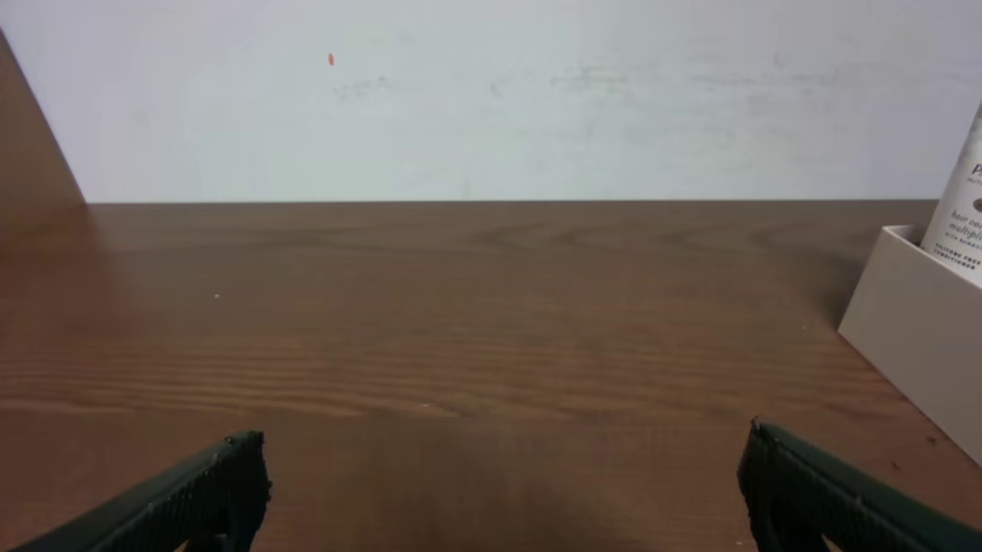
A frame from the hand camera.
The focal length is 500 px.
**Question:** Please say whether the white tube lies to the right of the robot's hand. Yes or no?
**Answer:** Yes

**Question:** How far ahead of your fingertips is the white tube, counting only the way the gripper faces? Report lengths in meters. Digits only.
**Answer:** 0.20

